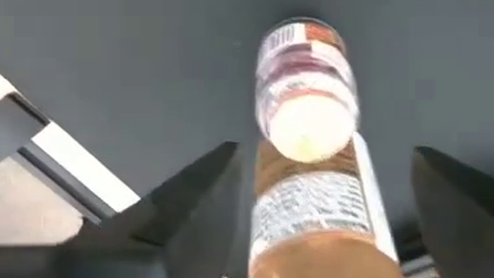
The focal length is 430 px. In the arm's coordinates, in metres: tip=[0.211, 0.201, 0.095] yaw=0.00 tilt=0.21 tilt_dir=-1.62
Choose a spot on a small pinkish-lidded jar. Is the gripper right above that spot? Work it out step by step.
Small pinkish-lidded jar: at (308, 94)
Where the gripper would land: (316, 5)
Gap right in the picture ≈ -0.004 m
Gap up in the picture ≈ -0.011 m
Picture right, in the arm's axes = (cos(yaw), sin(yaw)) = (cos(0.00), sin(0.00)) = (1.000, 0.000)
Picture up, in the arm's axes = (-sin(yaw), cos(yaw)) = (0.000, 1.000)
Move = gap right · picture right + gap up · picture up = -0.004 · (1.000, 0.000) + (-0.011) · (0.000, 1.000) = (-0.004, -0.011) m
New position = tip + move = (0.211, 0.201) + (-0.004, -0.011) = (0.207, 0.190) m
Distance to move = √((-0.004)² + (-0.011)²) = 0.012 m
Lined up (within 0.02 m)? 0.012 < 0.02, so yes
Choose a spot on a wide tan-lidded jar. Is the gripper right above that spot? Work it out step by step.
Wide tan-lidded jar: at (315, 223)
Where the gripper would land: (316, 5)
Gap right in the picture ≈ -0.002 m
Gap up in the picture ≈ -0.043 m
Picture right, in the arm's axes = (cos(yaw), sin(yaw)) = (cos(0.00), sin(0.00)) = (1.000, 0.000)
Picture up, in the arm's axes = (-sin(yaw), cos(yaw)) = (0.000, 1.000)
Move = gap right · picture right + gap up · picture up = -0.002 · (1.000, 0.000) + (-0.043) · (0.000, 1.000) = (-0.002, -0.043) m
New position = tip + move = (0.211, 0.201) + (-0.002, -0.043) = (0.209, 0.158) m
Distance to move = √((-0.002)² + (-0.043)²) = 0.043 m
Lined up (within 0.02 m)? 0.043 ≥ 0.02, so no
